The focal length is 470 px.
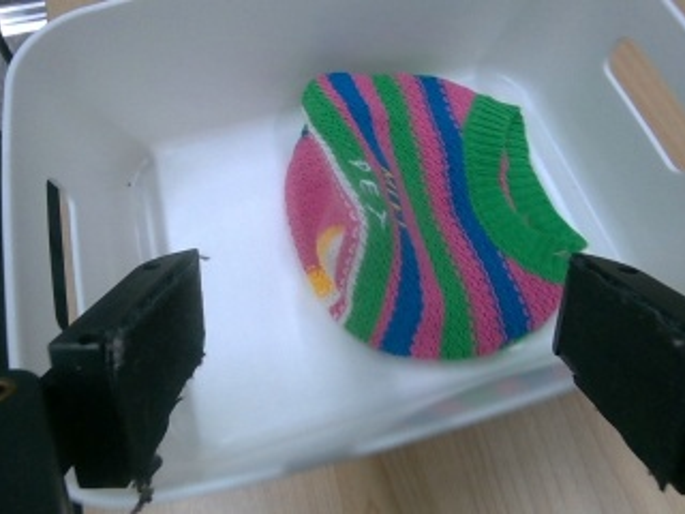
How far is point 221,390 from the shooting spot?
0.751ft

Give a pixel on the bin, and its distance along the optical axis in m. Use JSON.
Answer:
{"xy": [82, 118], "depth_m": 0.227}

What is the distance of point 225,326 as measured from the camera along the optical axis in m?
0.240

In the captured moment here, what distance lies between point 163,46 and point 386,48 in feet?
0.401

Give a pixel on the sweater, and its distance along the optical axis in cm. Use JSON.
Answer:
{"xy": [427, 208], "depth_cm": 24.7}

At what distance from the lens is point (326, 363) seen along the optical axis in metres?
0.234

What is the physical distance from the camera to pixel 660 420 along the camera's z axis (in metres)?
0.070

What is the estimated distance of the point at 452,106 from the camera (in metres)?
0.264

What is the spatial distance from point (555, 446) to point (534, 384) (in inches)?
3.90

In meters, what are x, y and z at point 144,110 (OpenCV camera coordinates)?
(-0.108, -0.080, 0.251)

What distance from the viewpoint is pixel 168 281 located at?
0.082m

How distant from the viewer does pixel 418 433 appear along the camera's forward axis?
0.435 ft

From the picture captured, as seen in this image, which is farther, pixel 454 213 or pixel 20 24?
pixel 20 24

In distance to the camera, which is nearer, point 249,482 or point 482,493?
point 249,482

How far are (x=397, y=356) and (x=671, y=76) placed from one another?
17.7 centimetres

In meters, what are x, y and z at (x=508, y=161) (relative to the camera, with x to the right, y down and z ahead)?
(0.093, -0.054, 0.263)

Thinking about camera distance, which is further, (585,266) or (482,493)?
(482,493)

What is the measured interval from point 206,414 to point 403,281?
0.115m

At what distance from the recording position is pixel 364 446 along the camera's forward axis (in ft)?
0.431
